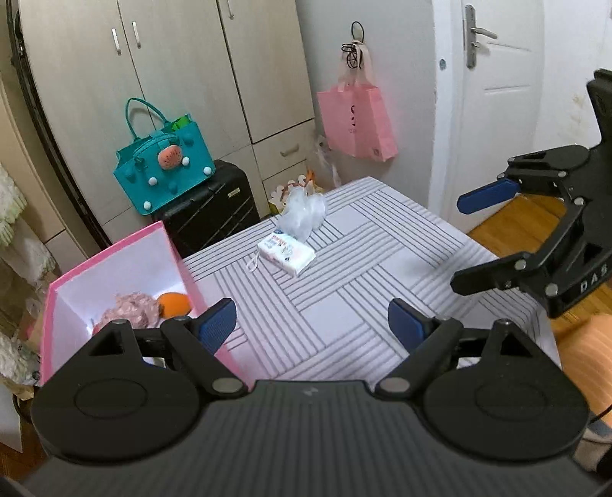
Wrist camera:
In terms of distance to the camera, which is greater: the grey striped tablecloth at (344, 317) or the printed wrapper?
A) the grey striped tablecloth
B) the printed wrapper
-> B)
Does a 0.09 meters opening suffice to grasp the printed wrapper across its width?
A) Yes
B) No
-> A)
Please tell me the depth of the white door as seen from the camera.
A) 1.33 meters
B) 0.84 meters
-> B)
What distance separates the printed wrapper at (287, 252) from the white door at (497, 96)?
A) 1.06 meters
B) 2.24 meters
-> A)
